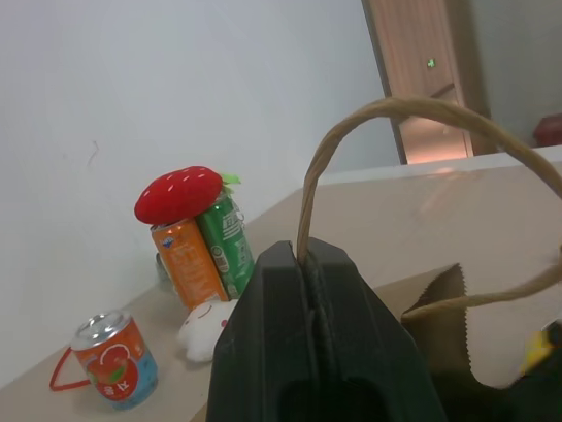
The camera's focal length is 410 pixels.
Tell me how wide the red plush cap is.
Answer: 5.9 cm
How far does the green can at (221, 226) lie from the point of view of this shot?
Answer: 52.8 cm
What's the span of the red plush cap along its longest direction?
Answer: 11.0 cm
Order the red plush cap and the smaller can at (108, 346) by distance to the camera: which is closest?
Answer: the smaller can
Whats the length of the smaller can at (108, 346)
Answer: 10.5 cm
